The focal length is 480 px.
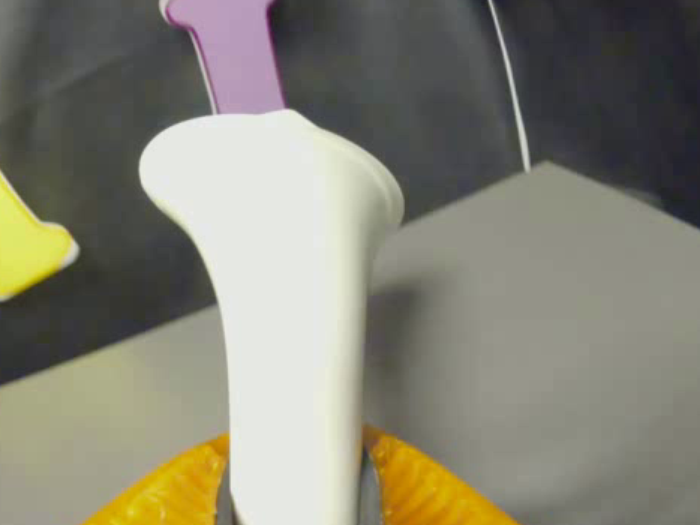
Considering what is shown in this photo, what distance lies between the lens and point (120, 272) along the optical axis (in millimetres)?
562

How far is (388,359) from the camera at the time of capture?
252mm

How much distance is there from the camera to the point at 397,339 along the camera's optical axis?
26.5 centimetres

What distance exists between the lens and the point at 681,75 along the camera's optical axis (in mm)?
327

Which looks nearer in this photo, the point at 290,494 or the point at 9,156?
the point at 290,494

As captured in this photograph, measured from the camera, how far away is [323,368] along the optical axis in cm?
12.5

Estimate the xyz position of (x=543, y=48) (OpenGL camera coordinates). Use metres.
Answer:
(0.232, 0.279, -0.478)

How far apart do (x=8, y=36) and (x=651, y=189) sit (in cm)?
73.7

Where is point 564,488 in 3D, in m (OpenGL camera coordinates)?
(0.085, -0.100, -0.153)

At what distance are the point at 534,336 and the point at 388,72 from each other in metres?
0.475

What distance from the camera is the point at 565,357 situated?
212mm

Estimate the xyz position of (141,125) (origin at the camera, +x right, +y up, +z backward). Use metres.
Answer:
(-0.241, 0.184, -0.507)

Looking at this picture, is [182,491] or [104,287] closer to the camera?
[182,491]

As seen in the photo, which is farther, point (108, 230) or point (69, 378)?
point (108, 230)

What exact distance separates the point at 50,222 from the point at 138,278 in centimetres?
14.3

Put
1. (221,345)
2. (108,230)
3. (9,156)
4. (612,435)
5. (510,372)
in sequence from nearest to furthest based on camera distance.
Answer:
(612,435) < (510,372) < (221,345) < (9,156) < (108,230)

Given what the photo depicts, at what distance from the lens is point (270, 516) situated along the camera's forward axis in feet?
0.329

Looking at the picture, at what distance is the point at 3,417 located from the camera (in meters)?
0.275

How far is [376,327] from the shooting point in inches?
11.03

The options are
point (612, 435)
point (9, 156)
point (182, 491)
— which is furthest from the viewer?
point (9, 156)

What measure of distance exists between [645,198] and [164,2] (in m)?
0.603

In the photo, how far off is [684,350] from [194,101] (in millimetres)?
552

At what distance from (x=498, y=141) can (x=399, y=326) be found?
454 mm
